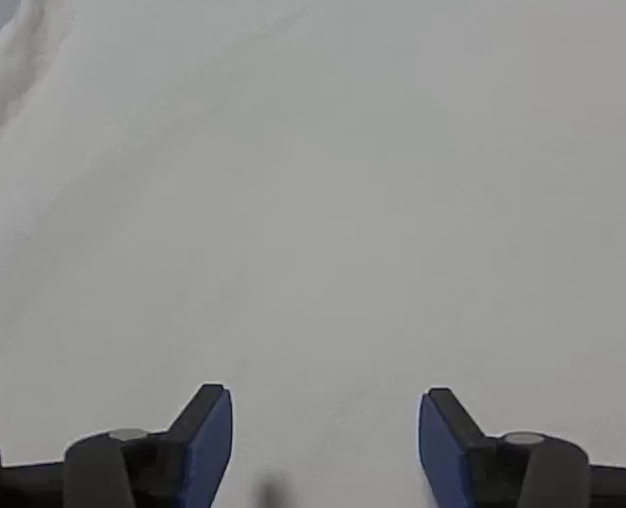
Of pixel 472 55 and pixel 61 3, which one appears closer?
pixel 472 55

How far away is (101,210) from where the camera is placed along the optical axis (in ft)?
0.829

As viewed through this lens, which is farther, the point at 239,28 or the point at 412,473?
the point at 239,28

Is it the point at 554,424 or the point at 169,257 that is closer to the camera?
the point at 554,424

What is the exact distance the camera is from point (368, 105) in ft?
0.820

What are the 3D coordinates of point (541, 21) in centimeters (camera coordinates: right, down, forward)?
(8.7, -8.9, 25.2)

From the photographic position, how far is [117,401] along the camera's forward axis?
0.220 metres

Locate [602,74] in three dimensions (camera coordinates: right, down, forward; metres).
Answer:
(0.105, -0.065, 0.237)

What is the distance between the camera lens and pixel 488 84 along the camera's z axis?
244 mm

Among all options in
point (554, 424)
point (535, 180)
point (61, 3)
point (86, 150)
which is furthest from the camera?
point (61, 3)

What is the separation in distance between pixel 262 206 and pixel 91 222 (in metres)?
0.065

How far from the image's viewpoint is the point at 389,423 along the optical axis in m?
0.202

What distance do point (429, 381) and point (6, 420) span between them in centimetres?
14.2

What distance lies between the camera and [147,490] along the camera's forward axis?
95mm

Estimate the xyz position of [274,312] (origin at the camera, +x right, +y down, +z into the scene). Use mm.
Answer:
(-12, 18, 223)

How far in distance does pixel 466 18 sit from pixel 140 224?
0.144 m

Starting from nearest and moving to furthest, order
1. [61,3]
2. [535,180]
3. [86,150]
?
[535,180]
[86,150]
[61,3]

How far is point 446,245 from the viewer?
22.1 cm

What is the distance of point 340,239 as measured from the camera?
230 millimetres

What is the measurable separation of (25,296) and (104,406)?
5.5cm

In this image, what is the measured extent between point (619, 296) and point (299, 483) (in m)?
0.111

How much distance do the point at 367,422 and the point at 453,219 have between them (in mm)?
70

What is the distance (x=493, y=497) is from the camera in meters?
0.095
